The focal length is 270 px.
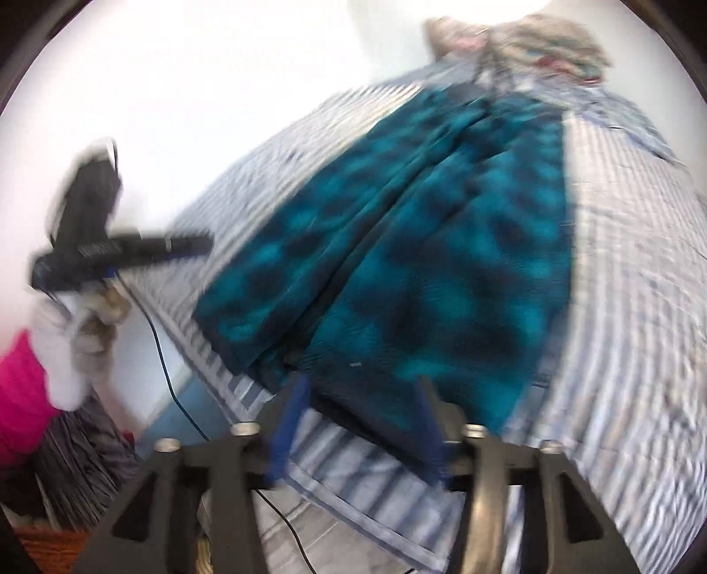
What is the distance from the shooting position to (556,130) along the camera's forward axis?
0.868ft

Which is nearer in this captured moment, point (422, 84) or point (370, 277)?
point (370, 277)

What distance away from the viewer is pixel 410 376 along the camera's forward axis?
154 mm

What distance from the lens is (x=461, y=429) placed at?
3.11 inches

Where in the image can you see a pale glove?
(74, 353)

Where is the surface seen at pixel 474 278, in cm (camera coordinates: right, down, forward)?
(8.1, -1.7, 17.0)

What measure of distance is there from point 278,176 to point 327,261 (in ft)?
0.85

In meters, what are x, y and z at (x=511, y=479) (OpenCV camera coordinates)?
(0.050, 0.056, 0.062)

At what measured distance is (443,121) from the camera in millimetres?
295

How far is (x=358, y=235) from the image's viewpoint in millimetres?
217

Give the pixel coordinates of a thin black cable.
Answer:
[165,371]

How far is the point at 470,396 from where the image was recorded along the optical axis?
0.13m

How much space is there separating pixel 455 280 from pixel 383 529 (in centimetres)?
17.3

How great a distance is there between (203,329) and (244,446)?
200 mm

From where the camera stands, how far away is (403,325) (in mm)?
173

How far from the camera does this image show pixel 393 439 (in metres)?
0.14

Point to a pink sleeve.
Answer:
(22, 389)

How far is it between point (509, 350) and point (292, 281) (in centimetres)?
17.2

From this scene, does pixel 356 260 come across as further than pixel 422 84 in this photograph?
No

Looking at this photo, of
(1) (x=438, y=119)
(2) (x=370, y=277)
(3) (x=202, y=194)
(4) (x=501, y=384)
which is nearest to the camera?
(4) (x=501, y=384)
